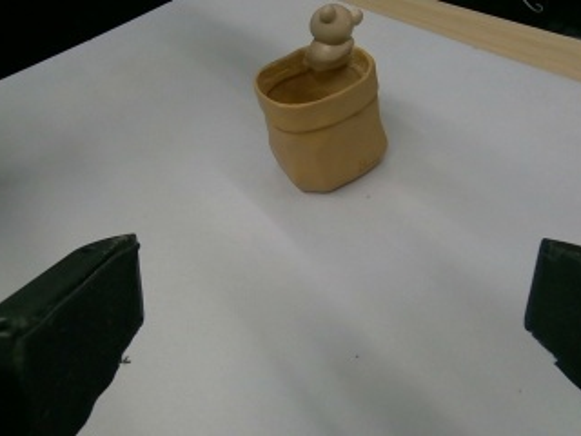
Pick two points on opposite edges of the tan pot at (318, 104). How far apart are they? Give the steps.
Actual size: about 7.3 cm
Edge pixels: (267, 127), (378, 111)
Size in the image = sqrt((378 - 267)^2 + (127 - 111)^2) = 112 px
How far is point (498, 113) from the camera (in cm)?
30.2
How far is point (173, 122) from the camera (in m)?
0.372
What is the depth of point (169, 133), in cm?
36.2
